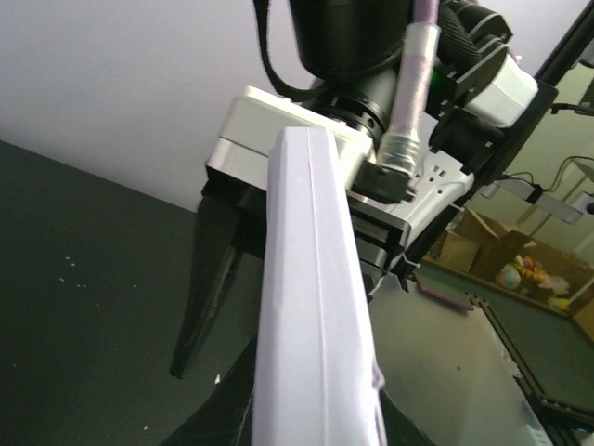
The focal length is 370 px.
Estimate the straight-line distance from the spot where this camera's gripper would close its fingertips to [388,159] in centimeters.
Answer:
6.1

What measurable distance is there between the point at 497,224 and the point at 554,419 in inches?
102.64

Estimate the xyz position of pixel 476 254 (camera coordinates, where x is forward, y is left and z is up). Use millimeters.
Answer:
(3068, -1511, -239)

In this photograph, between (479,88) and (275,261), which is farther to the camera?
(479,88)

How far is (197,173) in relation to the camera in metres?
0.730

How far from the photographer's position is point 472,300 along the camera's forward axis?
3.019ft

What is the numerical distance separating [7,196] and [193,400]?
408 millimetres

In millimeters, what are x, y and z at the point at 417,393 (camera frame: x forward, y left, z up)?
(566, -187, -262)

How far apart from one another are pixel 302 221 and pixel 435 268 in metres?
3.246

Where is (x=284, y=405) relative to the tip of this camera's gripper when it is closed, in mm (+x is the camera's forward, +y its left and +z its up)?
(-46, 2, 8)

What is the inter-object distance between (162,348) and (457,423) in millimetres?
448

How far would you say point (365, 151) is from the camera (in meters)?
0.105

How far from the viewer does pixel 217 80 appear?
641 millimetres

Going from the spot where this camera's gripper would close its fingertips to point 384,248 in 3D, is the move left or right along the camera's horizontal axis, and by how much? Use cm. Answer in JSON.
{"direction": "right", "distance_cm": 4.0}

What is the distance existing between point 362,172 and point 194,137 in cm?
64.4

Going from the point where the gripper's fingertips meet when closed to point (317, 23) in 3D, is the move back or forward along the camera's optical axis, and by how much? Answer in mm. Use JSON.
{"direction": "forward", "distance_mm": 67}

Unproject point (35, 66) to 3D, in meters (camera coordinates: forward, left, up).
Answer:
(0.624, 0.454, 0.276)

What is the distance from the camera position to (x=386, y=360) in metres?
0.598

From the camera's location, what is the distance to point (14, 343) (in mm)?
372

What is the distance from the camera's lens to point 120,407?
1.206 feet

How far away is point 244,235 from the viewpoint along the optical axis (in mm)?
188

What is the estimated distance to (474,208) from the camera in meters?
2.906

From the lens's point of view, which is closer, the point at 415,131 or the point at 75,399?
the point at 415,131

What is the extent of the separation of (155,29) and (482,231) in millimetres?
2992

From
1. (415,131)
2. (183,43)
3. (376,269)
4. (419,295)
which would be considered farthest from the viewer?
(419,295)

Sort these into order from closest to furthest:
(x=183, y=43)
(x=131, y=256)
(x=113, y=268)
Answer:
(x=113, y=268) < (x=131, y=256) < (x=183, y=43)

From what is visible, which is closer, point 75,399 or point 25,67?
point 75,399
